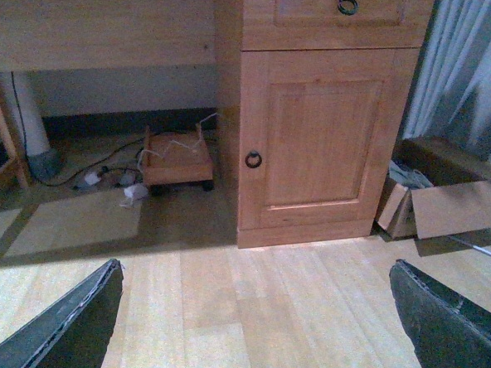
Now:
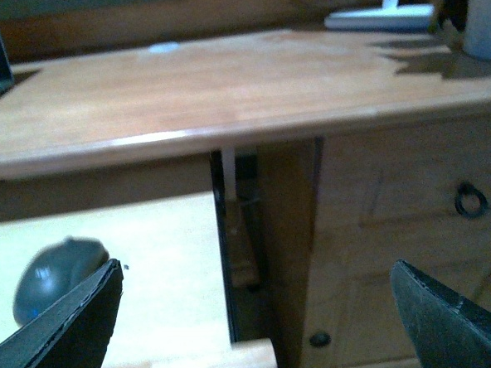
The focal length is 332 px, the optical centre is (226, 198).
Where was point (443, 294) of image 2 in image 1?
on the gripper
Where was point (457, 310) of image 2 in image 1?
on the gripper
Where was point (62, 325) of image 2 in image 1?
on the gripper
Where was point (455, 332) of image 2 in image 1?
on the gripper
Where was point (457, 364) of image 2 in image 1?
on the gripper
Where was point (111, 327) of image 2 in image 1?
on the gripper
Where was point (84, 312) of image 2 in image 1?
on the gripper
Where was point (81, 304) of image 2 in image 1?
on the gripper
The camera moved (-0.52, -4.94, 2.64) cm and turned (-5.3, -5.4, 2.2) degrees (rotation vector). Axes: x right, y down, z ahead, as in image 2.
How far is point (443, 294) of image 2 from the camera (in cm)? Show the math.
Match in image 1: it moves with the camera, so can't triangulate
Depth by eye ~ 8.2 cm
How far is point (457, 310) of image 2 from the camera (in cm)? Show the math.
Match in image 1: it moves with the camera, so can't triangulate
Depth by eye ~ 7.7 cm
